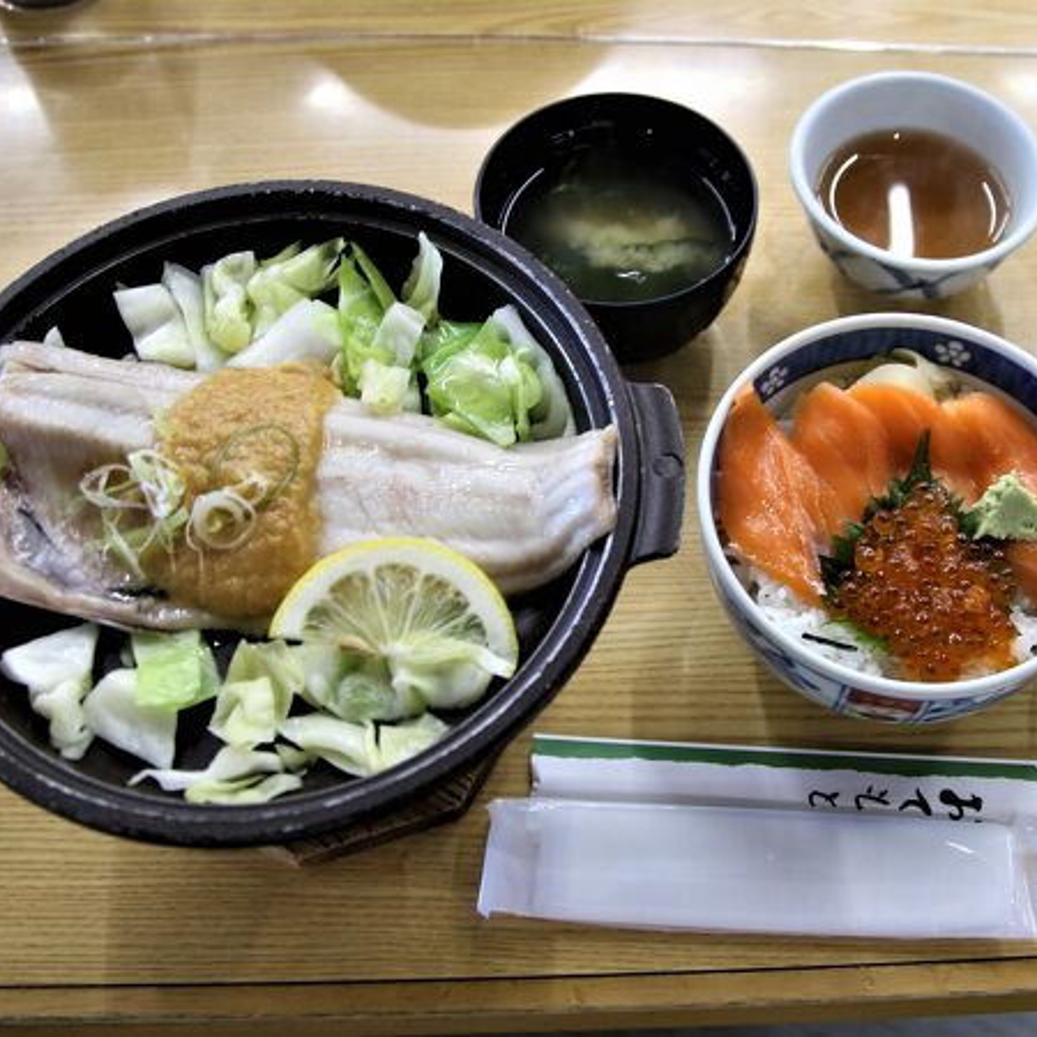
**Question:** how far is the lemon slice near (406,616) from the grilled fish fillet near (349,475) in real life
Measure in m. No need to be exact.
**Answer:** 0.06 m

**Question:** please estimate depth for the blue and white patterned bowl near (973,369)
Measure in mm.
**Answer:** 596 mm

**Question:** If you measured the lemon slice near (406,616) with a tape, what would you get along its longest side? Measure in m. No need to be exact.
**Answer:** 0.07 m

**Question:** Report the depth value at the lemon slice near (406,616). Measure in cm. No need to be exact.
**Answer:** 52 cm

